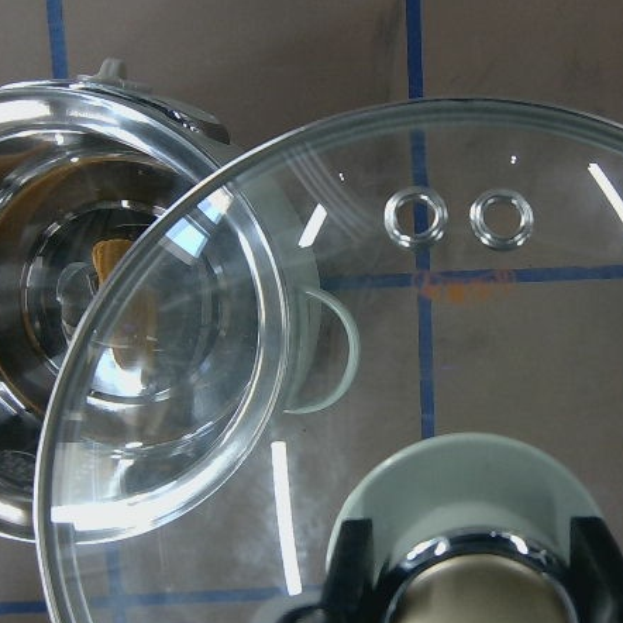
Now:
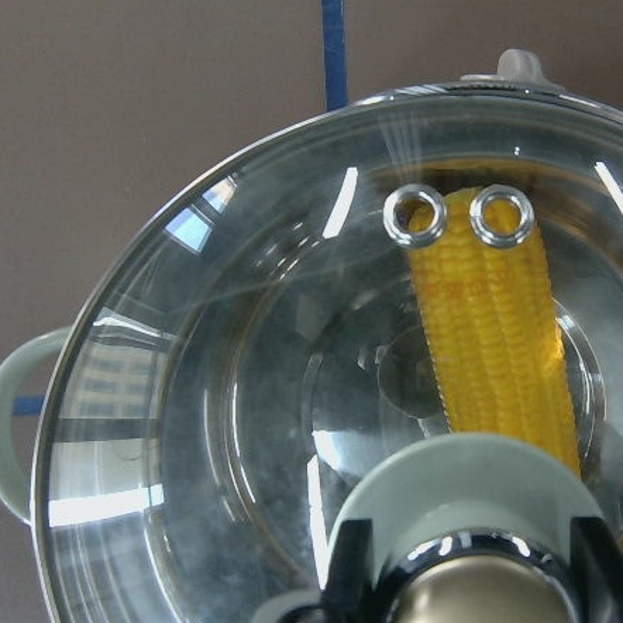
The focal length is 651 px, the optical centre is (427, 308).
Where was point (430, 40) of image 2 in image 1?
[124, 47]
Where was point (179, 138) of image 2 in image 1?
out of view
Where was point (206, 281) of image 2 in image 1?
out of view
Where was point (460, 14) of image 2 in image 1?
[144, 29]
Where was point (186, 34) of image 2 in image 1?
out of view
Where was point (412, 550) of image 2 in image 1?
moved
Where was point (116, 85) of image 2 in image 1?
out of view
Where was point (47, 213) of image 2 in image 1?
out of view
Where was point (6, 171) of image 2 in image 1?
out of view
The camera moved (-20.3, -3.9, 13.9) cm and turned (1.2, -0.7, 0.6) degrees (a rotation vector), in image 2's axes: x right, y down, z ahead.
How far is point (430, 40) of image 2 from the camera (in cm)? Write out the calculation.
Same point in image 1: (124, 47)
Lens distortion: small
Corrected for the turn = (124, 47) rotated by (-1.2, 0.7, -0.6) degrees = (133, 67)
Parallax in x = 133 - 430 = -297 px
Pixels from centre = 133 - 427 = -294 px
Depth = (focal length * move right - pixels from centre * move ahead) / parallax = (651 * (-20.3) - (-294) * 13.9) / (-297) = (-13215.3 - (-4086.6)) / (-297) = -9128.7 / (-297) = 30.7 cm
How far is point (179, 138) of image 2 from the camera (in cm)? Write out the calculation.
Same point in image 1: out of view, so can't triangulate
Estimated depth ≈ 30.9 cm
